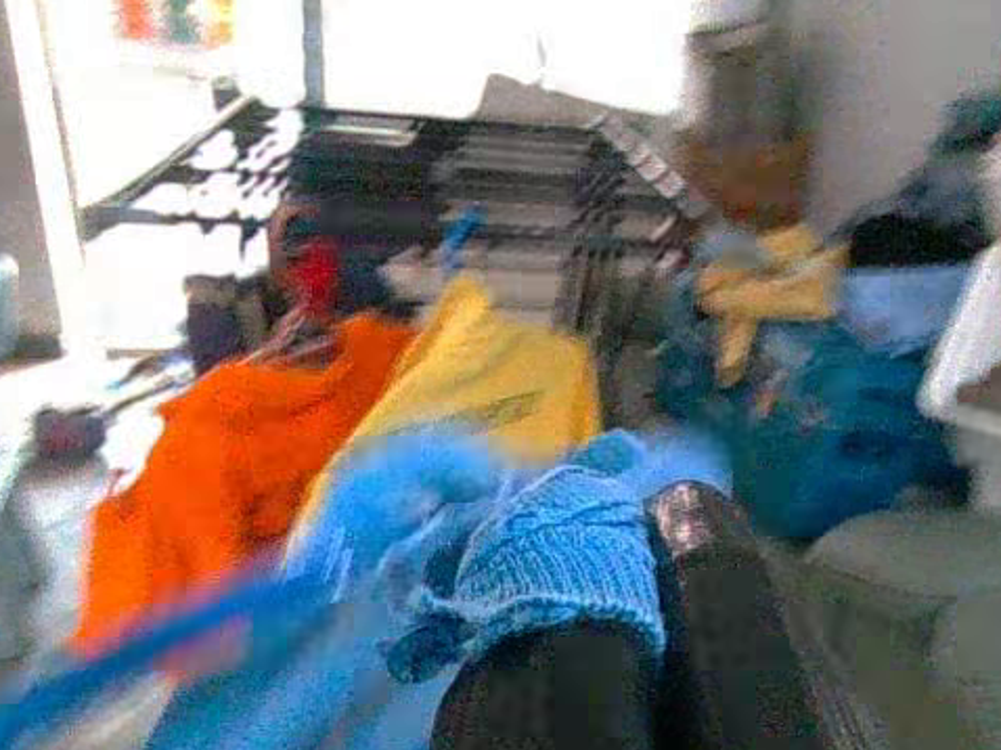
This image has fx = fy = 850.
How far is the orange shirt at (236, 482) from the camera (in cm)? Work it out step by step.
Actual size ≈ 12.1 cm
Opposite edges: (164, 434), (292, 520)
Size in the image = sqrt((292 - 164)^2 + (520 - 434)^2) = 154 px
Distance = focal length * actual size / size in the image = 850 * 12.1 / 154 = 66.8 cm
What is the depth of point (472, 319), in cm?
68.9
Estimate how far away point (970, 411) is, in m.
0.88
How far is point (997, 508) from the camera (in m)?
0.91
